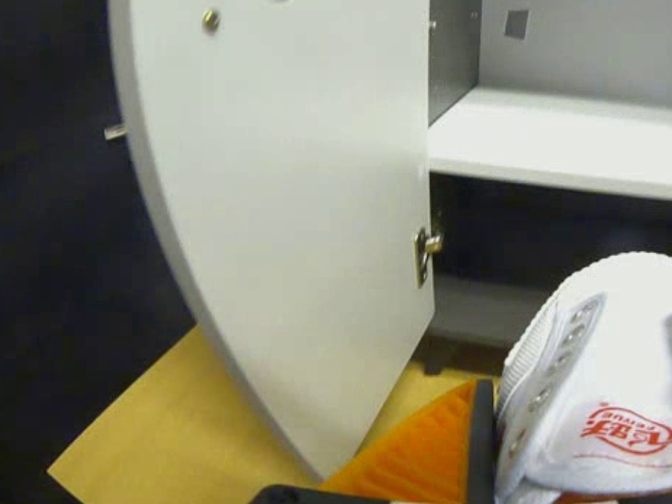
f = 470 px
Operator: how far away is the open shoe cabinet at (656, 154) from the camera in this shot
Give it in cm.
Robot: 33.7
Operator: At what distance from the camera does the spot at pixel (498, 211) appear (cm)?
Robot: 63.3
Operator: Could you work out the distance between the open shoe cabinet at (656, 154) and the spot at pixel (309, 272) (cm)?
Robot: 32.9
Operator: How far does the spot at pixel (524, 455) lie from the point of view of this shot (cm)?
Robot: 9.5
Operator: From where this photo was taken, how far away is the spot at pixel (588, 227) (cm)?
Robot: 56.5
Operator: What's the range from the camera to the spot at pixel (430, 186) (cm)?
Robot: 43.2
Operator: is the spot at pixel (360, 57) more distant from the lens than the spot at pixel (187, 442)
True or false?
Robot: false
